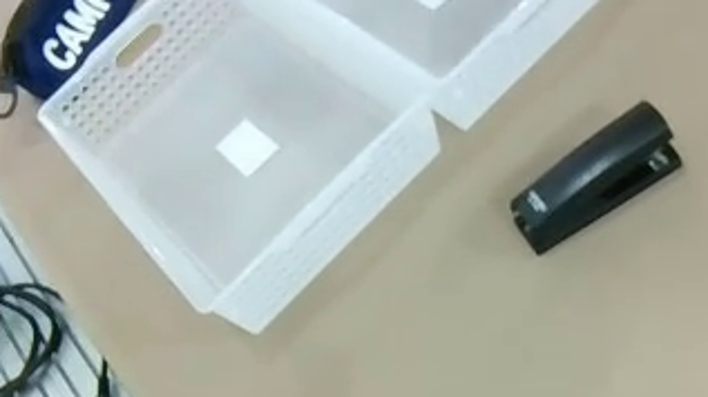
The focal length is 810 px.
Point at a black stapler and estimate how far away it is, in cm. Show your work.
Pixel: (628, 155)
Endpoints: (519, 229), (669, 129)
Apparent size = √((669 - 519)² + (229 - 129)²) = 180 px
Actual size ≈ 11.6 cm
Depth = focal length · actual size / apparent size = 810 · 11.6 / 180 = 52.2 cm
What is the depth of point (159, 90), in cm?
70.2
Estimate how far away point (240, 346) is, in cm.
56.9
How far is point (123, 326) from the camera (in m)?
0.609
